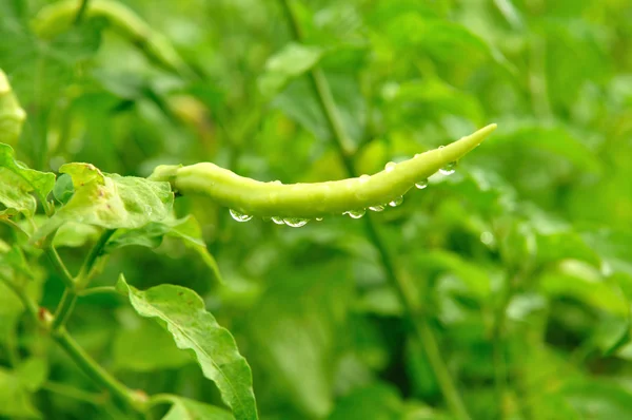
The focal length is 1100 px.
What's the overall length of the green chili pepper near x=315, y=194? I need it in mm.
96

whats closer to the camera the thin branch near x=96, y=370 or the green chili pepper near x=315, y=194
green chili pepper

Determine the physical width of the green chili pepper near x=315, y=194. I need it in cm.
0.9

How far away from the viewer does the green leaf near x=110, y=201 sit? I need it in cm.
29.4

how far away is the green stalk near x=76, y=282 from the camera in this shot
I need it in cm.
33.3

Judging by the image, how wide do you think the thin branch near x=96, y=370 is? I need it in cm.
0.5

